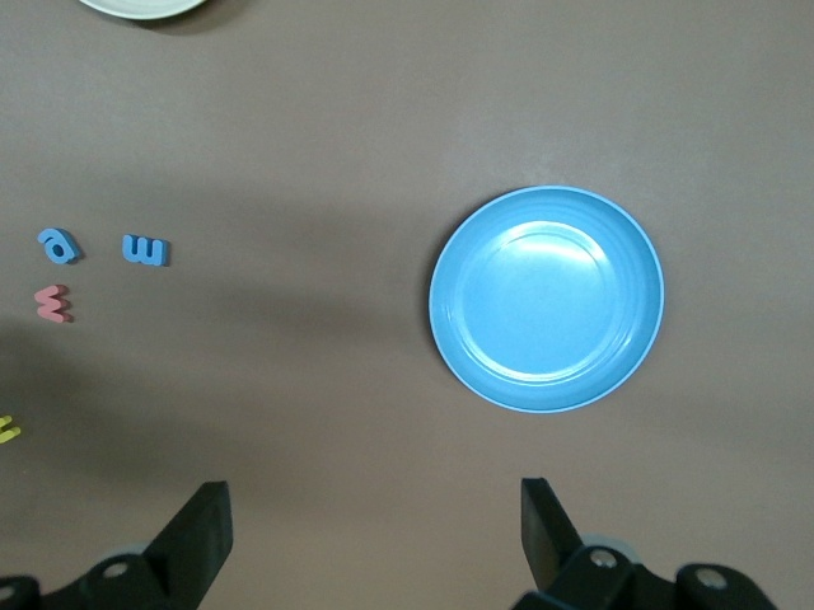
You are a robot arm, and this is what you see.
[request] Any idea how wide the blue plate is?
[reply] roughly 19.5 cm
